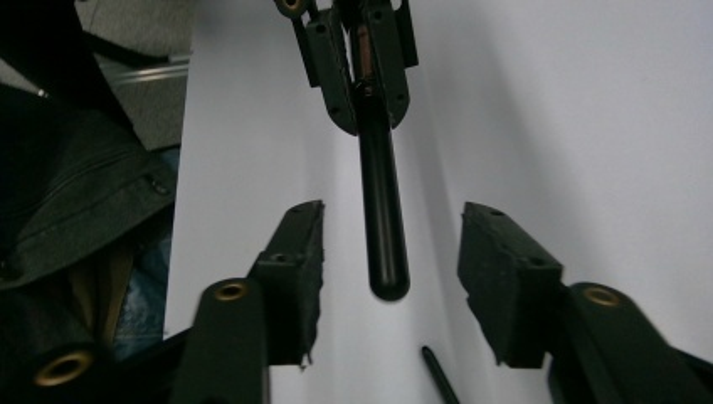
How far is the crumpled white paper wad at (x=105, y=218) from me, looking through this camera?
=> Not visible.
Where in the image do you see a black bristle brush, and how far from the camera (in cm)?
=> Not found.
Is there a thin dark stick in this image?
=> Yes.
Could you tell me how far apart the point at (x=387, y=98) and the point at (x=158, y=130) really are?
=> 106.6 centimetres.
